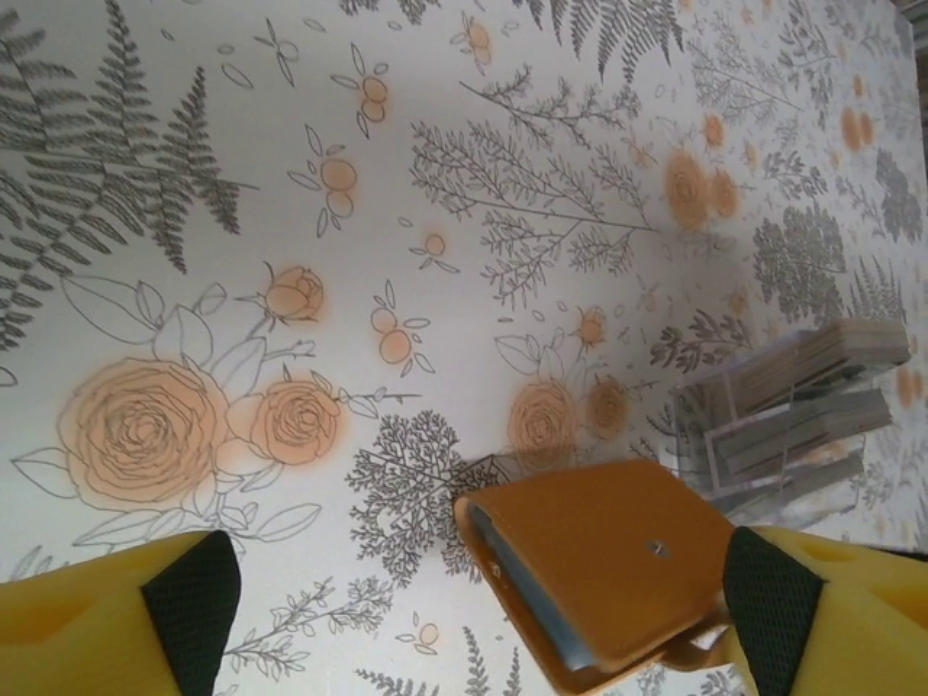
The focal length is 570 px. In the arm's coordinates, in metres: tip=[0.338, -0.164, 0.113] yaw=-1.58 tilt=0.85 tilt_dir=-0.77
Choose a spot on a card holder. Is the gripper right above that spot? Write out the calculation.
Card holder: at (601, 558)
Spot straight below the gripper: (279, 498)
Offset right in the picture ≈ 0.092 m
Offset up in the picture ≈ -0.024 m
Picture right, in the arm's axes = (cos(yaw), sin(yaw)) = (cos(-1.58), sin(-1.58)) = (-0.009, -1.000)
Picture up, in the arm's axes = (-sin(yaw), cos(yaw)) = (1.000, -0.009)
Move = offset right × picture right + offset up × picture up = 0.092 × (-0.009, -1.000) + (-0.024) × (1.000, -0.009) = (-0.025, -0.092) m
New position = tip + move = (0.338, -0.164) + (-0.025, -0.092) = (0.313, -0.256) m
Distance to move = √((-0.025)² + (-0.092)²) = 0.095 m
Lined up (within 0.02 m)? 0.095 ≥ 0.02, so no
